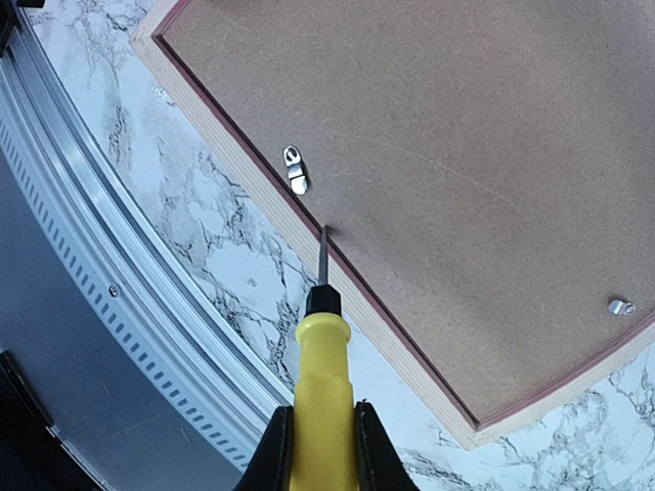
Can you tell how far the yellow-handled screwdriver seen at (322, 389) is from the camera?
Approx. 86 mm.

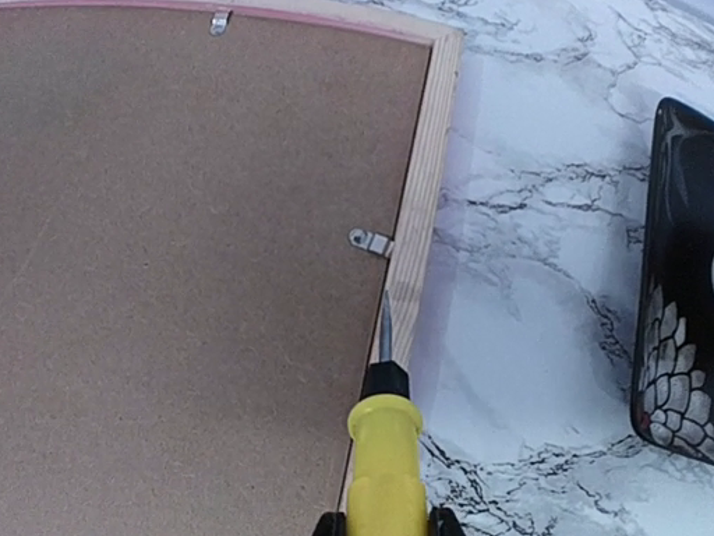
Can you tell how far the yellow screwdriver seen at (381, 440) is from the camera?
Approx. 105 mm.

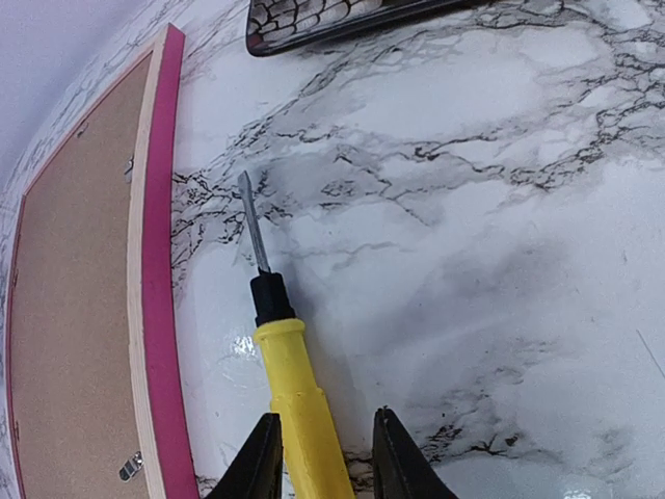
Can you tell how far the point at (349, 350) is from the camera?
Approx. 120 mm.

